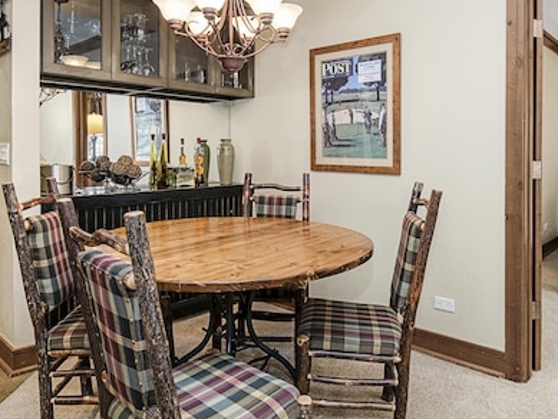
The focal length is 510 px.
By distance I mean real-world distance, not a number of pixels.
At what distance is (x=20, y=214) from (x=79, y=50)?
1533 millimetres

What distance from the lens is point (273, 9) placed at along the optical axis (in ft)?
7.55

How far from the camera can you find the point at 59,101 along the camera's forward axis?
3.74m

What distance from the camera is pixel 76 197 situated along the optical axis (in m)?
3.21

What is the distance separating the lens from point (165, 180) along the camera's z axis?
3888 millimetres

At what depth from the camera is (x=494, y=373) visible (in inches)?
110

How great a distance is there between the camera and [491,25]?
278 centimetres

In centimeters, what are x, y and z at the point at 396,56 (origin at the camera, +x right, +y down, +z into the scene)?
(75, -97, 322)

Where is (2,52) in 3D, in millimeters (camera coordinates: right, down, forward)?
(-1557, -885, 2955)

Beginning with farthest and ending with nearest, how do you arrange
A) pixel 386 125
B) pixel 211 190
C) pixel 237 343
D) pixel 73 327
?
pixel 211 190
pixel 386 125
pixel 237 343
pixel 73 327

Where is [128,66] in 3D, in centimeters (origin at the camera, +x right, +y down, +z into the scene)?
(-99, -94, 343)

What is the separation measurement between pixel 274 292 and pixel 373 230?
962mm

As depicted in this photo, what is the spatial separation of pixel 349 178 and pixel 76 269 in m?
2.48

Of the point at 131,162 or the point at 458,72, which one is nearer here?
the point at 458,72

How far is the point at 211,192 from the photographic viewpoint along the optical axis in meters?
4.06

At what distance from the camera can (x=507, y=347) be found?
109 inches

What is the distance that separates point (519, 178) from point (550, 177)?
14.2 ft

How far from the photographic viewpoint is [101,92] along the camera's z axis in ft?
12.7

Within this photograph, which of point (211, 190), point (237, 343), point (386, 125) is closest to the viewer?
point (237, 343)

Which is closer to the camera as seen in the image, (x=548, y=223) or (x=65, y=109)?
(x=65, y=109)

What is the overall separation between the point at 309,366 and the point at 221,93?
2.64 meters

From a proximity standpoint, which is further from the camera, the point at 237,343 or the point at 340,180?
the point at 340,180

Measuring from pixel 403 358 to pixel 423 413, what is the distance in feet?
1.90
